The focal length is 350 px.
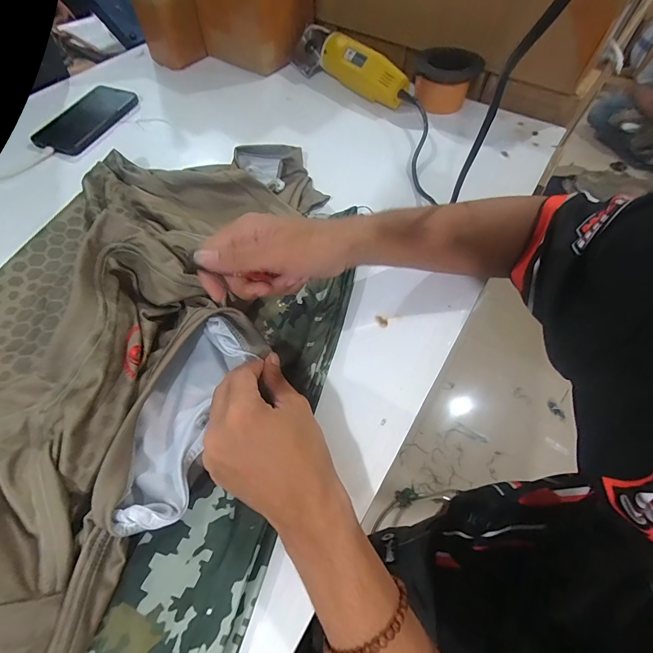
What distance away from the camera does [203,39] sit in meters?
0.668

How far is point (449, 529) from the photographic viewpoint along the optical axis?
44.3cm

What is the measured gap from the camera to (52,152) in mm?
517

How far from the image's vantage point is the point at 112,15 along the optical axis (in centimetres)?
82.6

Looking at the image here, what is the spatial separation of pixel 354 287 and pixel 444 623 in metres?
0.397

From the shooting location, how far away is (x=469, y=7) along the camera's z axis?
72.9cm

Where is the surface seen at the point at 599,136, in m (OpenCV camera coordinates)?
(1.390, -0.965, 1.796)

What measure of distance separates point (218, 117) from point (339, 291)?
414 millimetres

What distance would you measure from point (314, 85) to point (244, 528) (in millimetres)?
689

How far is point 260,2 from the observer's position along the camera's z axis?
0.587 metres

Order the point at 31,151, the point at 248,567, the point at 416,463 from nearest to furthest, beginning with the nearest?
the point at 248,567 → the point at 31,151 → the point at 416,463

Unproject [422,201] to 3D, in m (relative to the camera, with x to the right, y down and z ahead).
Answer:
(0.127, -0.166, 0.467)

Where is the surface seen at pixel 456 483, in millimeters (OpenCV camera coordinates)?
(380, 458, 1030)

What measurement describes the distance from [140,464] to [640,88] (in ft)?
8.174

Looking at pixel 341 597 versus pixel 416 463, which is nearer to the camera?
pixel 341 597

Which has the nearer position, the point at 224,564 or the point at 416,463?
the point at 224,564

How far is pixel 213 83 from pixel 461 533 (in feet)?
2.626

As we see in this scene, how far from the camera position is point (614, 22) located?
50.4 cm

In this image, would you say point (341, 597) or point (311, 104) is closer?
point (341, 597)

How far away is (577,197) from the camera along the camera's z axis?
0.334 metres

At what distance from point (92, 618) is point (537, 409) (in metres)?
1.225

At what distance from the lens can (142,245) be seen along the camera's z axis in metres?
0.328

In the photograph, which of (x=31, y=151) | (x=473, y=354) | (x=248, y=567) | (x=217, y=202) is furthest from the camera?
(x=473, y=354)
